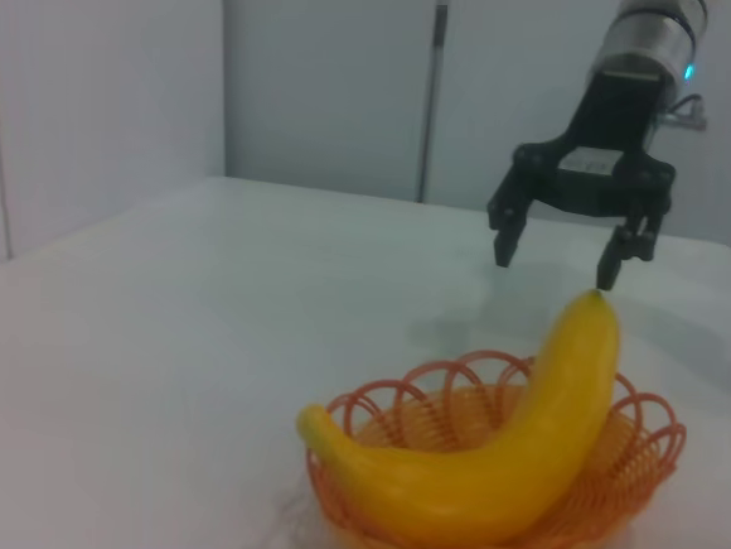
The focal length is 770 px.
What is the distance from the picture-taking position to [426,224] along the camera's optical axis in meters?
0.780

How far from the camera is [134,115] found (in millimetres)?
768

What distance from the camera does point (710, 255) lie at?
29.14 inches

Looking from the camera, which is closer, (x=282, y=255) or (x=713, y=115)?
(x=282, y=255)

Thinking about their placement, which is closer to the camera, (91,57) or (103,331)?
(103,331)

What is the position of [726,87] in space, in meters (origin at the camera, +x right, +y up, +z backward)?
(0.381, 0.197, -0.821)

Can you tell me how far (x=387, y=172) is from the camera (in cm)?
93.3

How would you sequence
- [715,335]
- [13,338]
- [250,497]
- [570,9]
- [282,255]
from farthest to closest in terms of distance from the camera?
[570,9], [282,255], [715,335], [13,338], [250,497]

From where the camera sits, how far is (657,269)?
27.24 inches

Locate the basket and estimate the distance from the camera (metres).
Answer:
[644, 449], 0.353 metres

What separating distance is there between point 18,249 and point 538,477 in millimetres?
486

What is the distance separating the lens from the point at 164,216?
0.756m

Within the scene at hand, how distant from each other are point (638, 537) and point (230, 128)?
0.763 metres

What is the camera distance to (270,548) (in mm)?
320

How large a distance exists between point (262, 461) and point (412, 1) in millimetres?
639

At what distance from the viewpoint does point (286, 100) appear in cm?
94.5

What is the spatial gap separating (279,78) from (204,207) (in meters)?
0.232

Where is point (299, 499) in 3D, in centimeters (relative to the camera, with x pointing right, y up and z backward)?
(-3.0, -10.2, -35.1)

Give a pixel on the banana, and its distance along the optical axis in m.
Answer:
(518, 449), 0.317 m
